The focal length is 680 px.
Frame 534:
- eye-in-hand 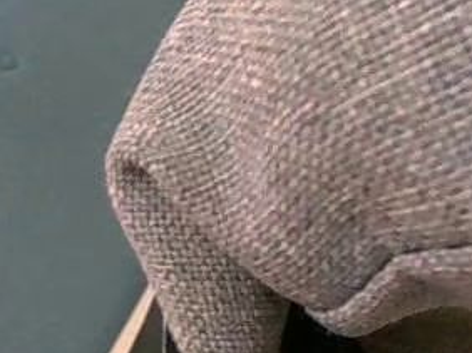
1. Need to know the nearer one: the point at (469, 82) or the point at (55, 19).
The point at (469, 82).
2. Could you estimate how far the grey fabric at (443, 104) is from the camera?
0.060 m.
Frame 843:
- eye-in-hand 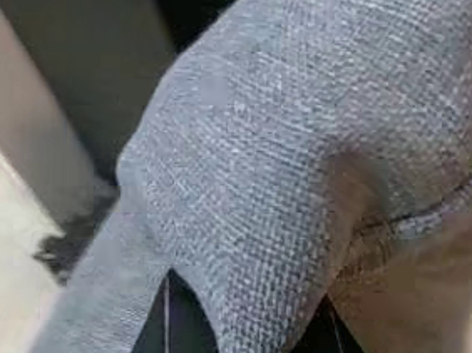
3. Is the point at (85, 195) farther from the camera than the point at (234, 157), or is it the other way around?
The point at (85, 195).
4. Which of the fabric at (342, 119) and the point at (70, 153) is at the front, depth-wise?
The fabric at (342, 119).
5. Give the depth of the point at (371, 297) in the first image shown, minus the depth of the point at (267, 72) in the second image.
-0.021 m.
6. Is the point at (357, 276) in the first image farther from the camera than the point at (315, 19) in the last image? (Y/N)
N.
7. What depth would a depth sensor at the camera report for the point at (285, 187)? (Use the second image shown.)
0.078 m.
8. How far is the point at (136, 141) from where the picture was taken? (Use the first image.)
0.071 m.
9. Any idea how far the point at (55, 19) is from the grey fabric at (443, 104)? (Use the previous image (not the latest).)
0.846 m.
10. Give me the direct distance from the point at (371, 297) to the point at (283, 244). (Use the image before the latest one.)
0.010 m.
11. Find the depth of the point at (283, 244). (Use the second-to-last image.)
0.066 m.
